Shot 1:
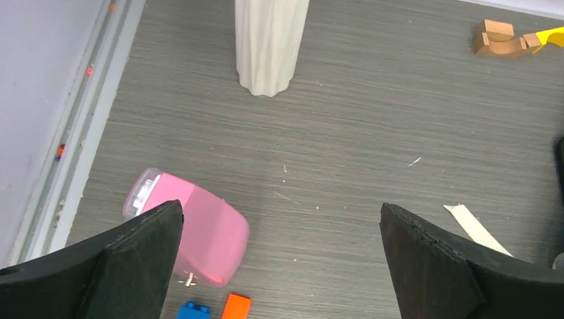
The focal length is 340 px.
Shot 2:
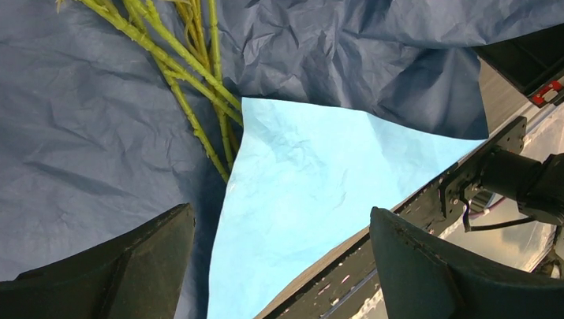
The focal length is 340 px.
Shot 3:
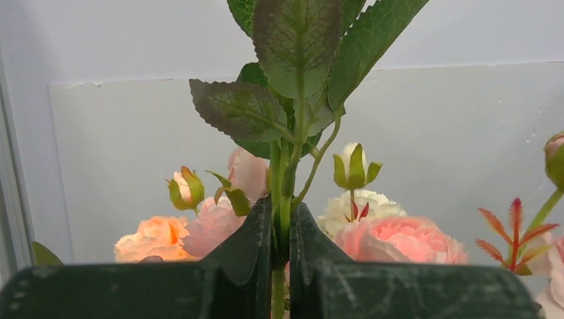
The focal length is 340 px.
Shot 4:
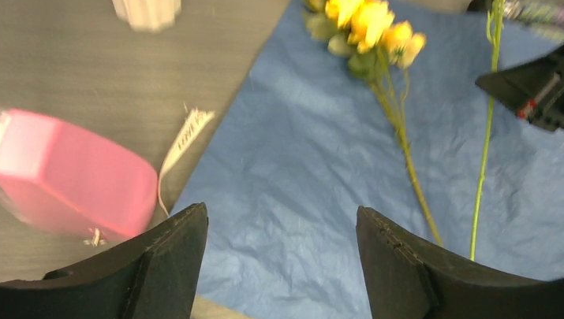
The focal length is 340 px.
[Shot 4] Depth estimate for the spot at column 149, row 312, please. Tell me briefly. That's 0.086 meters.
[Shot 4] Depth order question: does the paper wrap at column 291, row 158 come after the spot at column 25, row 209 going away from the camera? yep
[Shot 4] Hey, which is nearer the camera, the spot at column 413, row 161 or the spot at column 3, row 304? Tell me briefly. the spot at column 3, row 304
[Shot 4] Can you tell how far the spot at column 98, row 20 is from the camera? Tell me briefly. Maybe 0.419 meters.
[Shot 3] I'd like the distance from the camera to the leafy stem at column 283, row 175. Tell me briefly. 0.116 meters from the camera.
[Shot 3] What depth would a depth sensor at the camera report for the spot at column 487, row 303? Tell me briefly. The depth is 0.031 meters.
